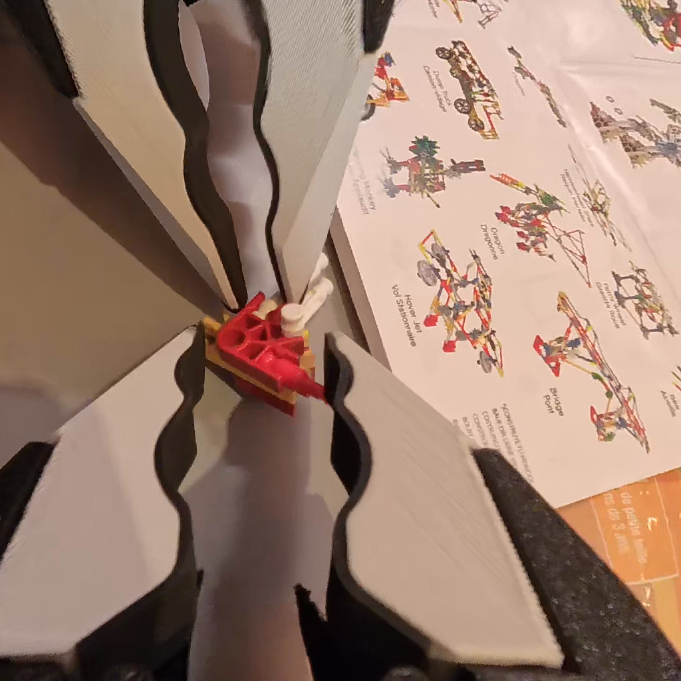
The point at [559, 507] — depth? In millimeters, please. 178 millimeters
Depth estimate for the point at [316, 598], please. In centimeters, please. 14.6 centimeters
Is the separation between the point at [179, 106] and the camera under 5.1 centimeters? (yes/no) no
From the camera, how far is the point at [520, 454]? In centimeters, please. 17.7 centimeters
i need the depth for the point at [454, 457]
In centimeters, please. 9.4 centimeters
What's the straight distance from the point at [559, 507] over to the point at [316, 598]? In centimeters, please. 8.5 centimeters
